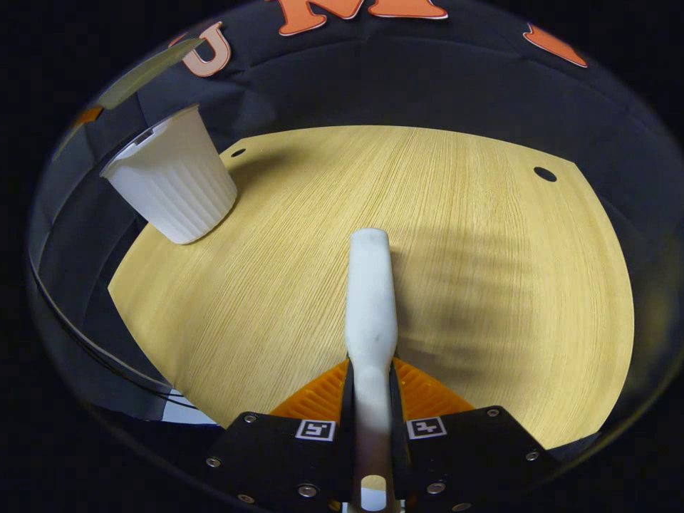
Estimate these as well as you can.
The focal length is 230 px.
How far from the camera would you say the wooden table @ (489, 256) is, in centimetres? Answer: Its depth is about 21.1 centimetres.
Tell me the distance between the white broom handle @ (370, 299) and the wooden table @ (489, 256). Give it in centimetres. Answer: Close to 16.1 centimetres.
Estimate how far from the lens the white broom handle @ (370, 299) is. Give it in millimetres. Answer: I'd estimate 143 millimetres.
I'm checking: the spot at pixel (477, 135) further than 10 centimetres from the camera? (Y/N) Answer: Y
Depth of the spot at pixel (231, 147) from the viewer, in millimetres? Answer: Close to 557 millimetres.
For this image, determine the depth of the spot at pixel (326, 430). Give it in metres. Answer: Roughly 0.064 metres from the viewpoint.
